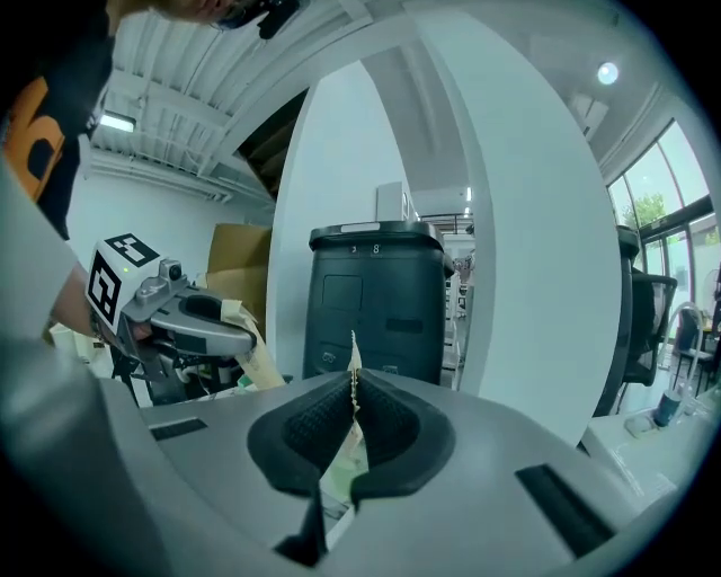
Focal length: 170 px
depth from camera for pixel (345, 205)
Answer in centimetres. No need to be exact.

121

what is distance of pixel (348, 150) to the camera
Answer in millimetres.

1229

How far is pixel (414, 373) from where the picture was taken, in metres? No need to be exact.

0.51

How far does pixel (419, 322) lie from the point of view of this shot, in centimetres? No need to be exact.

52

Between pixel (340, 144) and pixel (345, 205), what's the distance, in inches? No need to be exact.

21

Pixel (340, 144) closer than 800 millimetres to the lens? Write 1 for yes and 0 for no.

0

